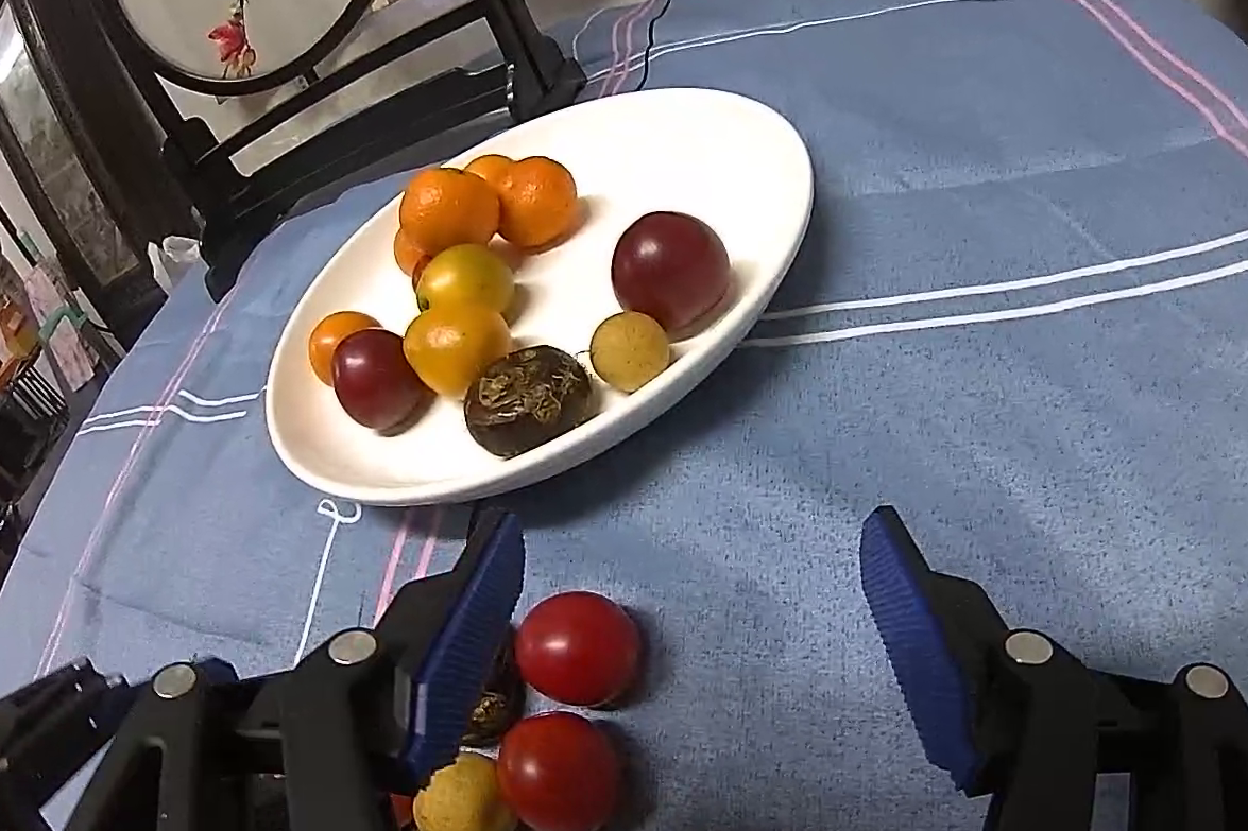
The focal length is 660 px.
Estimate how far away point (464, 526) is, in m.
0.206
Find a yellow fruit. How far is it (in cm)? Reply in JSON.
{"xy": [463, 815], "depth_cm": 11.7}
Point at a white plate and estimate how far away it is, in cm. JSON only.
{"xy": [711, 154], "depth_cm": 29.5}
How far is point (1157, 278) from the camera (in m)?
0.178
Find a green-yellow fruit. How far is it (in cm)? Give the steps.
Pixel: (628, 345)
Endpoints: (596, 372), (661, 326)
Apparent size = √((661 - 596)² + (372 - 326)²) = 80 px
Real size ≈ 2.5 cm
Distance = focal length × real size / apparent size = 660 × 2.5 / 80 = 20.6 cm
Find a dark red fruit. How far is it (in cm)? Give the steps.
Pixel: (669, 259)
Endpoints: (620, 240), (721, 298)
Apparent size = √((721 - 620)² + (298 - 240)²) = 116 px
Real size ≈ 3.9 cm
Distance = focal length × real size / apparent size = 660 × 3.9 / 116 = 22.2 cm
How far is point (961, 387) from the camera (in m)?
0.183
